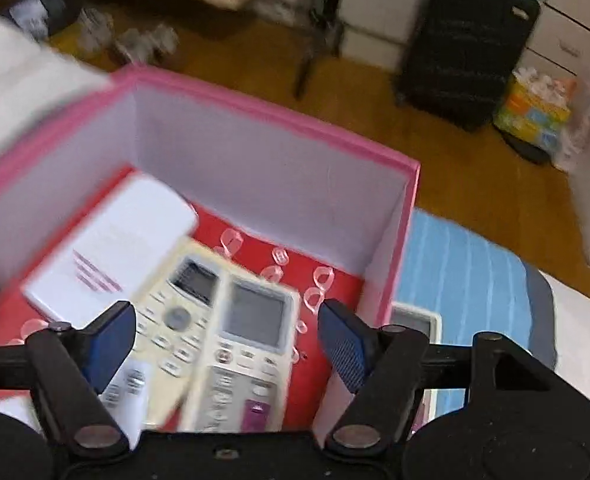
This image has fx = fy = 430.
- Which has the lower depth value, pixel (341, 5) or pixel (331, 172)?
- Pixel (331, 172).
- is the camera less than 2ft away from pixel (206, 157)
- Yes.
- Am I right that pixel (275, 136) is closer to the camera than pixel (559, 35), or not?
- Yes.
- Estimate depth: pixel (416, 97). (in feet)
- 4.6ft.
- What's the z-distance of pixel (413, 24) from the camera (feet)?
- 4.6ft.
